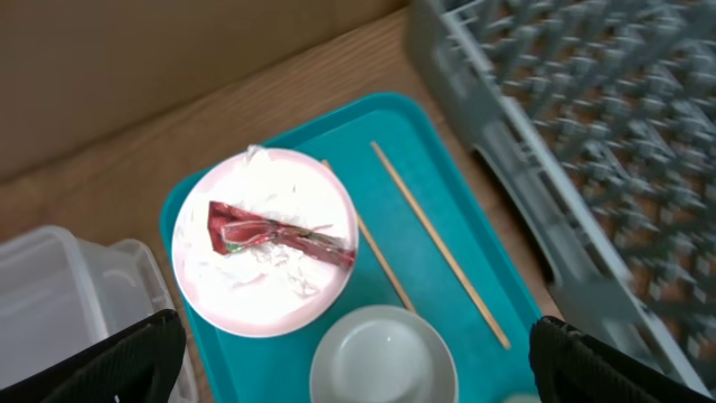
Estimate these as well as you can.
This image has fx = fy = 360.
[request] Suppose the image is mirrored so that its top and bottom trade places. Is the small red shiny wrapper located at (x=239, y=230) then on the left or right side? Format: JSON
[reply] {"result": "left"}
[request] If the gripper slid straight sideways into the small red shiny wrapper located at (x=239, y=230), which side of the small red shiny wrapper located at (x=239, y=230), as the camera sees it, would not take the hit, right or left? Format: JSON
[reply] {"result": "left"}
